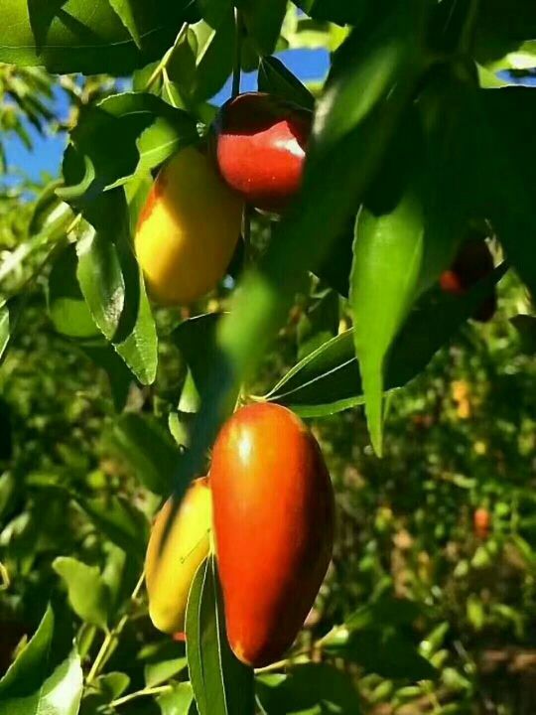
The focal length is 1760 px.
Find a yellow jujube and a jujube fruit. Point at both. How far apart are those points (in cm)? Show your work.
Yellow jujube: at (188, 228), depth ≈ 36.5 cm
Jujube fruit: at (268, 527), depth ≈ 32.0 cm
Offset in the image plane ≈ 6.0 cm
Depth offset = 36.5 - 32.0 = 4.5 cm
Distance = √(offset in the image plane² + depth offset²) = √(6.0² + 4.5²) = 7.5 cm
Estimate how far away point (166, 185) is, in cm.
37.1
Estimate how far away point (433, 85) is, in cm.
26.7
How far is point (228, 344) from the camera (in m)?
0.229
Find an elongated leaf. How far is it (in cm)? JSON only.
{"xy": [407, 232], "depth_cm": 25.9}
